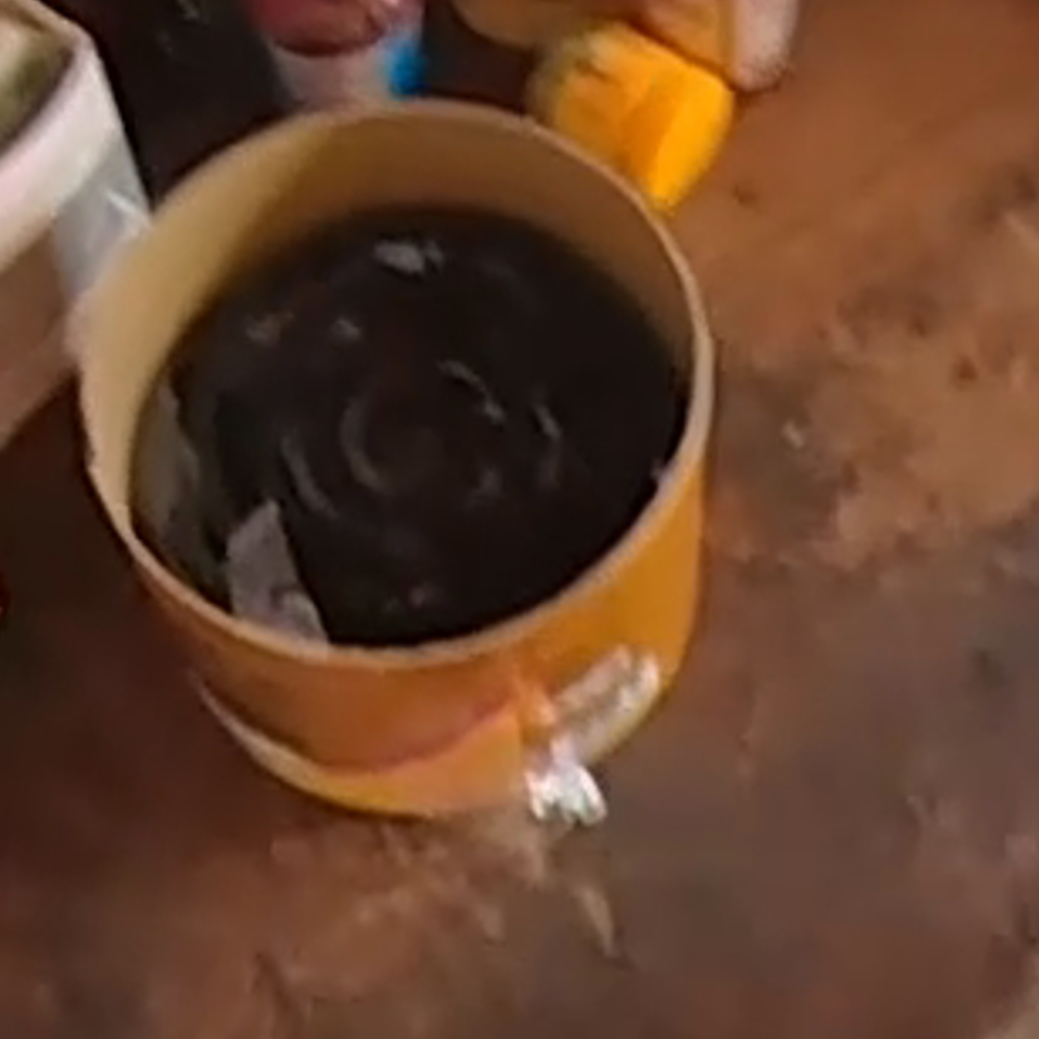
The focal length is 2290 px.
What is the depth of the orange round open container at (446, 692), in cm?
55.1
